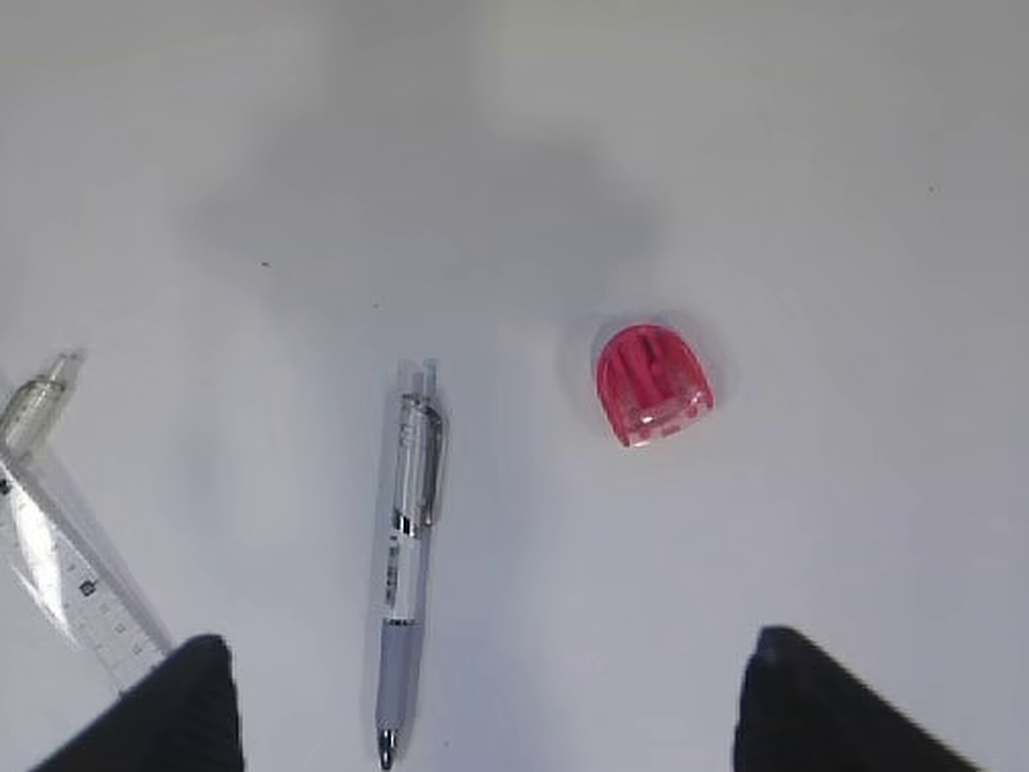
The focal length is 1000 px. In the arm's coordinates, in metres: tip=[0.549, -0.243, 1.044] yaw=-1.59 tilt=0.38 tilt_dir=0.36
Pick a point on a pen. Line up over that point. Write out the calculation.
Pen: pixel (420, 422)
Going straight down, the gripper lands at: (567, 466)
Error right in the image: about -0.053 m
Error up in the image: about 0.016 m
Image right, in the arm's axes = (cos(yaw), sin(yaw)) = (cos(-1.59), sin(-1.59)) = (-0.019, -1.000)
Image up, in the arm's axes = (-sin(yaw), cos(yaw)) = (1.000, -0.019)
Move = error right * image right + error up * image up = -0.053 * (-0.019, -1.000) + 0.016 * (1.000, -0.019) = (0.017, 0.053) m
Goal = tip + move = (0.549, -0.243) + (0.017, 0.053) = (0.566, -0.190) m
Distance to move = sqrt(0.017^2 + 0.053^2) = 0.056 m
Lined up already (within 0.02 m)? 0.056 >= 0.02, so no
